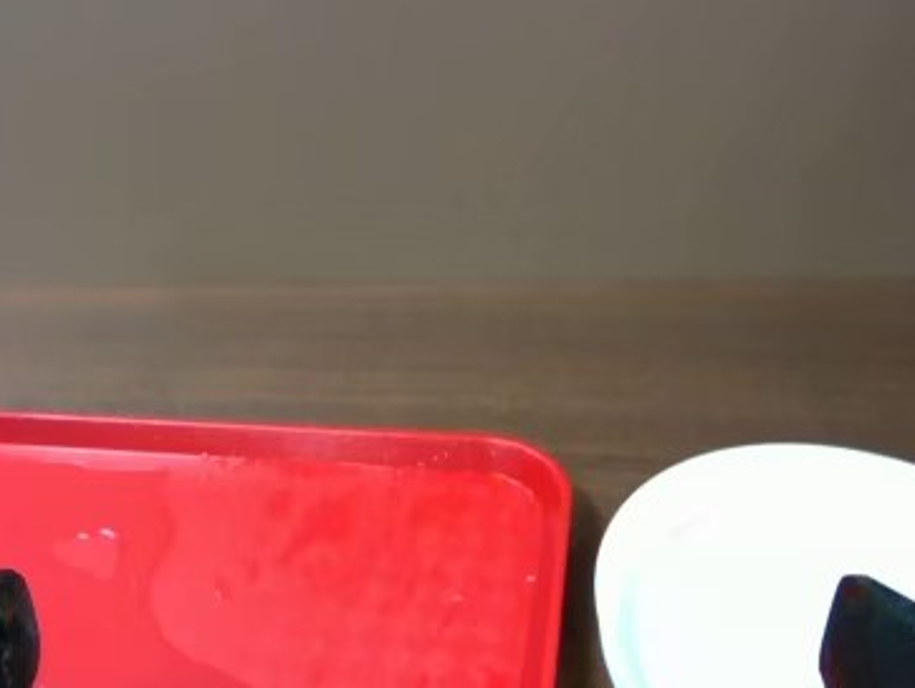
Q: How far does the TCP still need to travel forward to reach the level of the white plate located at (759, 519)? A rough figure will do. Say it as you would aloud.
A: twenty-one centimetres
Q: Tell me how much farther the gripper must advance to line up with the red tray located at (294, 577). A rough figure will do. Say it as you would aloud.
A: twenty-one centimetres
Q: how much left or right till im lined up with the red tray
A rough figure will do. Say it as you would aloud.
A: left six centimetres
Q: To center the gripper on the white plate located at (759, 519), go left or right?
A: right
